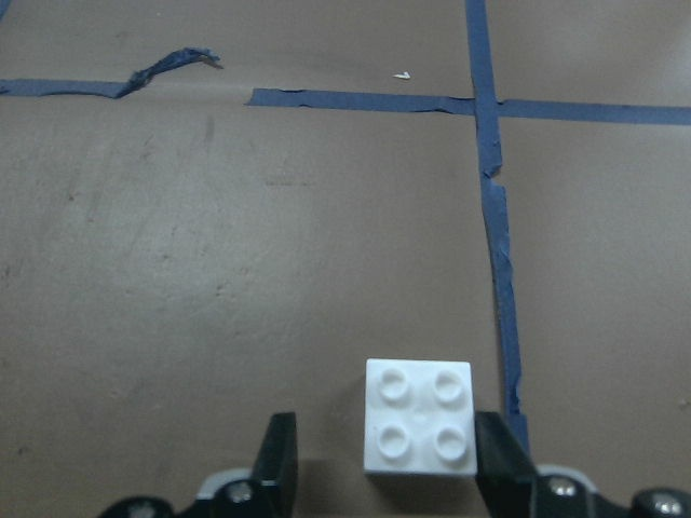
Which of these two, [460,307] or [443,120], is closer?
[460,307]

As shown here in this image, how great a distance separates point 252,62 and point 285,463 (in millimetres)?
181

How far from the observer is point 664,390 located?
17.1 centimetres

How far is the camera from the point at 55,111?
0.728 ft

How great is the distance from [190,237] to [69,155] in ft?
0.23

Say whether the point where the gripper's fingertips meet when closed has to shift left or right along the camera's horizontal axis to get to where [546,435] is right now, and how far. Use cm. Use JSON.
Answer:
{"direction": "right", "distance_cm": 5.3}

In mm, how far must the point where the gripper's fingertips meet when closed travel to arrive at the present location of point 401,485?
14

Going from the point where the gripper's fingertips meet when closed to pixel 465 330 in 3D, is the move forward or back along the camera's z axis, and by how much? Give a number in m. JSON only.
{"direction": "forward", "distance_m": 0.019}

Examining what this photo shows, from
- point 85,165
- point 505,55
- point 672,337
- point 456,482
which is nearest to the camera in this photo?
point 456,482

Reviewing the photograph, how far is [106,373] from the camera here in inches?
6.77

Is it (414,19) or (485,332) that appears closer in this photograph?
(485,332)

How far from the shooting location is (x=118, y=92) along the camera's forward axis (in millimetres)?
226

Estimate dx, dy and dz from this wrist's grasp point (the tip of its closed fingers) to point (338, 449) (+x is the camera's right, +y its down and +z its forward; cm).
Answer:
(-1.5, 0.4, 0.2)

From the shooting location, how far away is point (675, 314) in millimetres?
182

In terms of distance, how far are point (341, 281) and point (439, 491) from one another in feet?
0.26

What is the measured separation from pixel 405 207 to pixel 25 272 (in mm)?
147

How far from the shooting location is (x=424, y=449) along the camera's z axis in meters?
0.14

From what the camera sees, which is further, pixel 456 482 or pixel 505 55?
pixel 505 55

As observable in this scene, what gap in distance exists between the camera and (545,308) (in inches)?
7.21

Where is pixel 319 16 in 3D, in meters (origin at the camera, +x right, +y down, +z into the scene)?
(-0.014, -0.120, 0.249)

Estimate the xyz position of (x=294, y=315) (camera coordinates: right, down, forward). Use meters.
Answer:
(-0.019, 0.020, 0.182)

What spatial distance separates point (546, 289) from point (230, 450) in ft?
0.41

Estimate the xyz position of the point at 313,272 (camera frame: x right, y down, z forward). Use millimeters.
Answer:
(-13, 5, 189)

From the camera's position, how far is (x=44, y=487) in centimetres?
15.7

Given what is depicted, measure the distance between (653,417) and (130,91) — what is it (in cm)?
24.6

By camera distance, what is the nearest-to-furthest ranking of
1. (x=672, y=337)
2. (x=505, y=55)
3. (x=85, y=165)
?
1. (x=672, y=337)
2. (x=85, y=165)
3. (x=505, y=55)

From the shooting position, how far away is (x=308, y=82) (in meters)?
0.23
